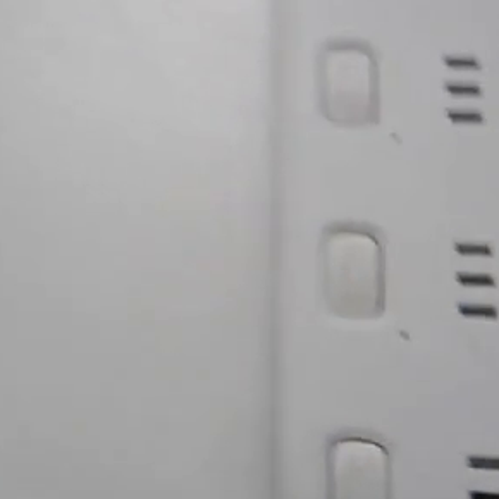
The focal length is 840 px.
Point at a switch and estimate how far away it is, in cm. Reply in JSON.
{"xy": [362, 465], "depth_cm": 17.8}
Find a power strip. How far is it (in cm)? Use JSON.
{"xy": [381, 372], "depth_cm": 18.4}
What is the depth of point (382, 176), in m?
0.199
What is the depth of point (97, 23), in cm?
23.8
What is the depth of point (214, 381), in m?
0.207
